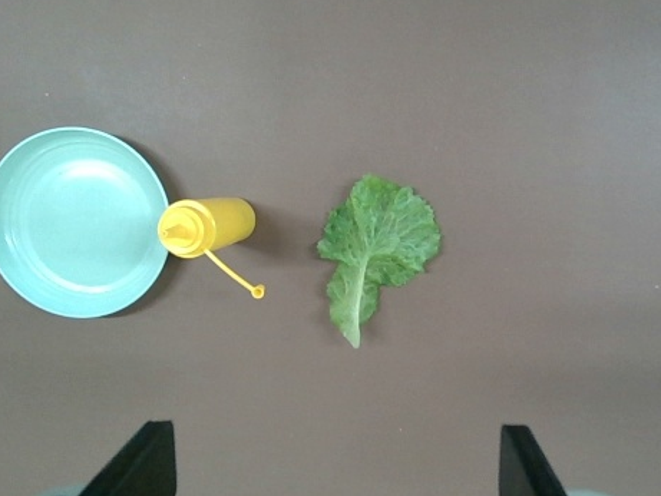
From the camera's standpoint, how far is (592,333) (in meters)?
0.573

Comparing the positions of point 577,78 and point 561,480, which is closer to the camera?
point 577,78

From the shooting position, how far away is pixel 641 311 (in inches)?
22.20

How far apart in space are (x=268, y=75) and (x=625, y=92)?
1.211ft

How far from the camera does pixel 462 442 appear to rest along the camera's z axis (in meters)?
0.603

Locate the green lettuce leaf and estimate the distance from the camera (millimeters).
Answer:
[376, 241], 569 millimeters

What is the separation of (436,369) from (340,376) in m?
0.105

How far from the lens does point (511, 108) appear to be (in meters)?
0.555

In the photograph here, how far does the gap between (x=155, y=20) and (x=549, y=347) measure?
1.773 feet

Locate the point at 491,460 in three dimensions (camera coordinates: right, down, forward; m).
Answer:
(0.177, 0.235, 0.601)

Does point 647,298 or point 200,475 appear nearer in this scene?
point 647,298

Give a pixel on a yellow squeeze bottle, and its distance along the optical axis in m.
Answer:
[211,227], 0.464 m

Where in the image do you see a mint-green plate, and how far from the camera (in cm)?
(75, 222), 61.5 cm

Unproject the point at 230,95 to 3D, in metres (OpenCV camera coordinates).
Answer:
(-0.104, -0.160, 0.587)

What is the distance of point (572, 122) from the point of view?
1.803 feet

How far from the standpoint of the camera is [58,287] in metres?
0.621

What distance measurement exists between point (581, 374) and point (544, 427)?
0.071 m

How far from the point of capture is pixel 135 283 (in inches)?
23.84

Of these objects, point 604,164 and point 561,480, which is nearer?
point 604,164

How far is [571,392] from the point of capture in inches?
22.94
